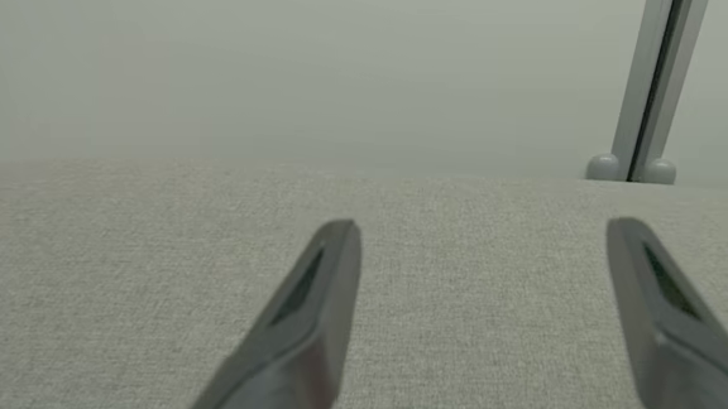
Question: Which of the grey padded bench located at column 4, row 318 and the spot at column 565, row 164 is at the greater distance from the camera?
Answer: the spot at column 565, row 164

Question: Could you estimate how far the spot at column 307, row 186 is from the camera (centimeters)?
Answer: around 40.9 cm

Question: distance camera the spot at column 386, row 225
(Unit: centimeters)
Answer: around 36.3 cm

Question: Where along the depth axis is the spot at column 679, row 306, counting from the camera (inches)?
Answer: around 3.1 in

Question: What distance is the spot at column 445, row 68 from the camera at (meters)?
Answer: around 0.712 m

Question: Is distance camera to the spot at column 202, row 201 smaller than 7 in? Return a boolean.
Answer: false

